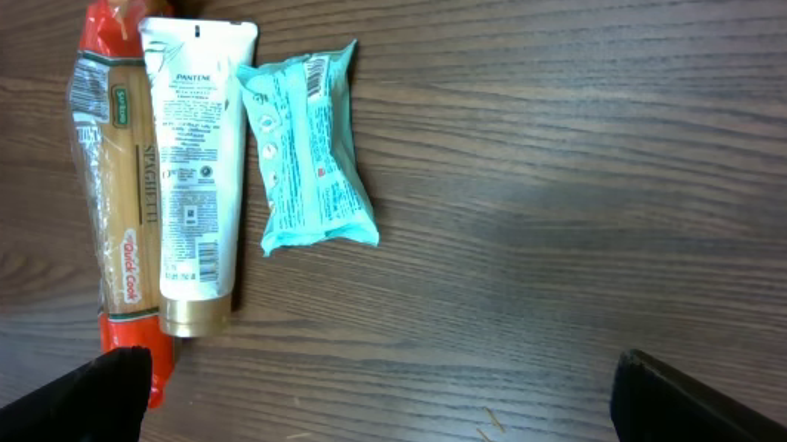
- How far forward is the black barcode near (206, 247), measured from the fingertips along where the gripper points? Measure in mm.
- approximately 204 mm
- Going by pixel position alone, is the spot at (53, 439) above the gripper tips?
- no
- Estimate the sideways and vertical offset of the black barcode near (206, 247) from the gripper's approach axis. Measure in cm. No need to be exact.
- left by 11 cm and down by 9 cm
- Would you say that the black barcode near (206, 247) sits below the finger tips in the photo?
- no
